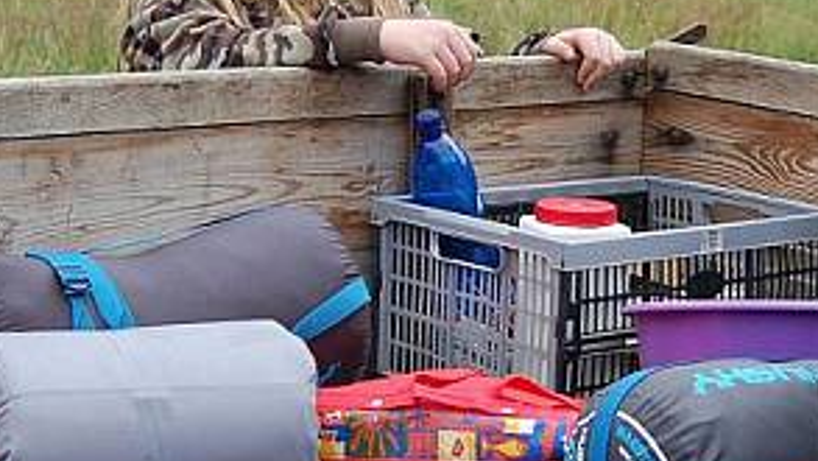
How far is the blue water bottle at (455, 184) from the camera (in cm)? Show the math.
Opposite edges: (433, 100), (480, 267)
True size ≈ 30.2 cm
Size in pixels = √((480 − 433)² + (267 − 100)²) = 173 px
Focal length ≈ 2290 px
Distance from the camera = focal length × true size / size in pixels = 2290 × 30.2 / 173 = 399.8 cm
